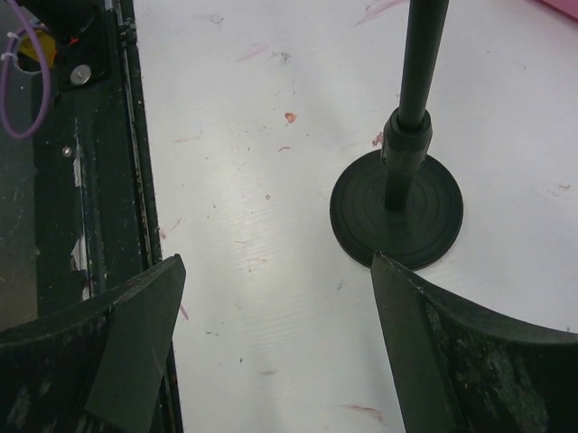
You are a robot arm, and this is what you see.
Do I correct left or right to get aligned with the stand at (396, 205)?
right

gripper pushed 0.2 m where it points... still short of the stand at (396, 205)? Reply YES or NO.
NO

